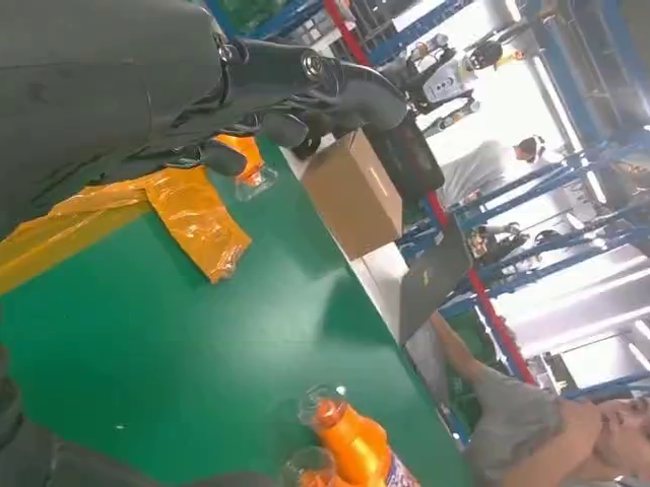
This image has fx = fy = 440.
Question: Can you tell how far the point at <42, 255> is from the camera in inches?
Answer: About 12.2 in.

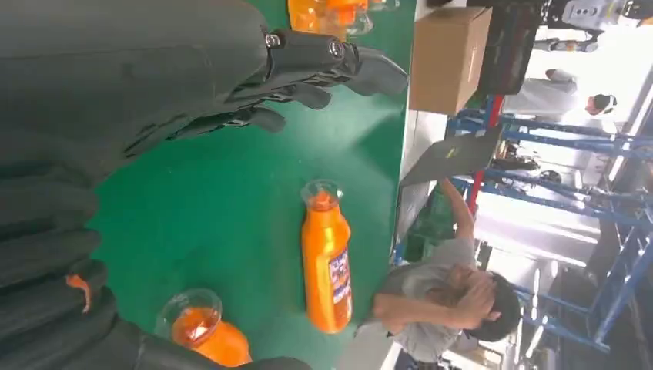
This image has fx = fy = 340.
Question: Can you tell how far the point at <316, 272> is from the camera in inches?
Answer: About 21.2 in.

